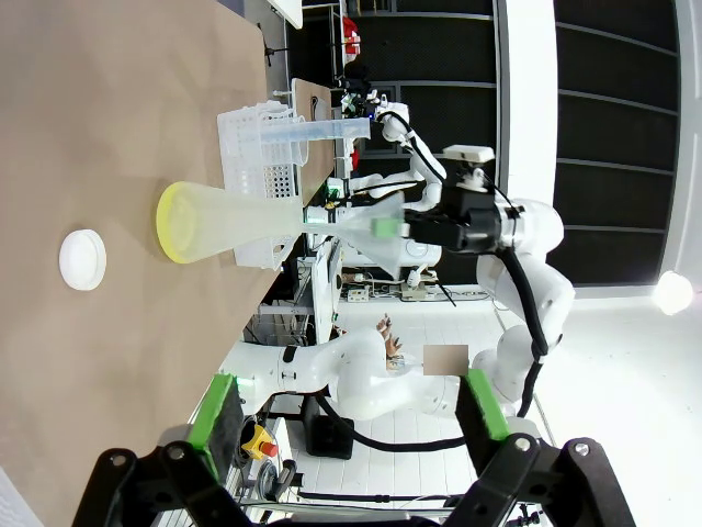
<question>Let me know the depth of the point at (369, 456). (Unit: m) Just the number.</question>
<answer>2.97</answer>
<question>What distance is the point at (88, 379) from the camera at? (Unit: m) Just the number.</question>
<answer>0.30</answer>
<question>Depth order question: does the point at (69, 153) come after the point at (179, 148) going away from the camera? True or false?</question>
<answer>false</answer>
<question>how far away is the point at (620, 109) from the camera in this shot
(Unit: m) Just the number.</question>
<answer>3.80</answer>
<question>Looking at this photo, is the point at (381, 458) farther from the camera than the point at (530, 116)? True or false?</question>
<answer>false</answer>
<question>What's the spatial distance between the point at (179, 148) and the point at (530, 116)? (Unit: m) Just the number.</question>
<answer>4.41</answer>
